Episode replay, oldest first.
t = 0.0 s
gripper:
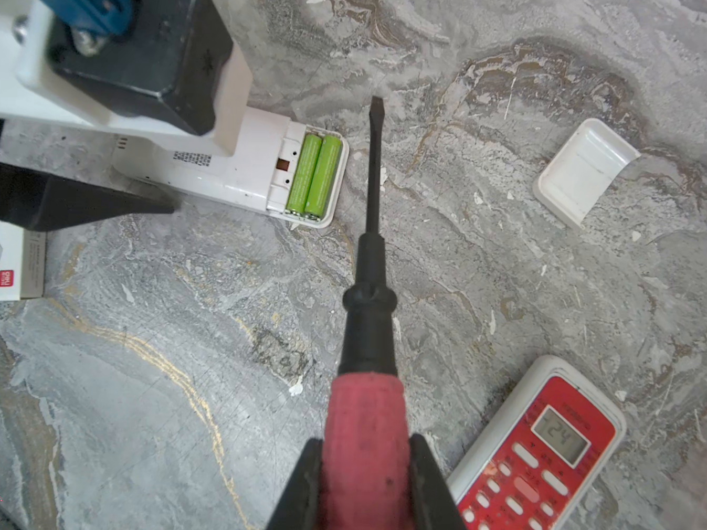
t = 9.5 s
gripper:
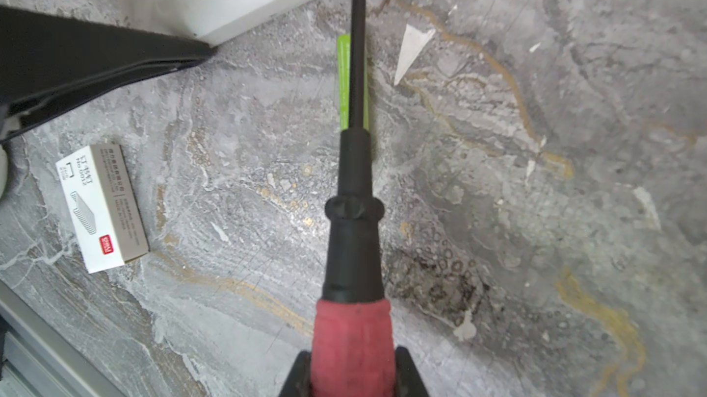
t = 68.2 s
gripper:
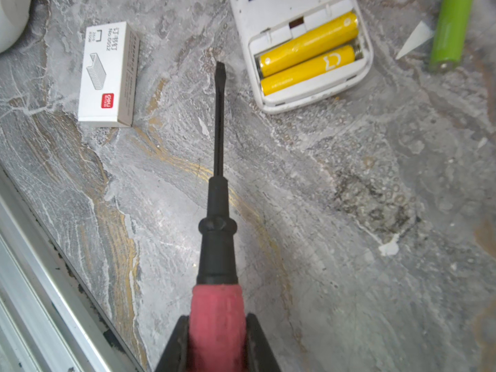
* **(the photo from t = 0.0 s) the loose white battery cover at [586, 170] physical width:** 36 mm
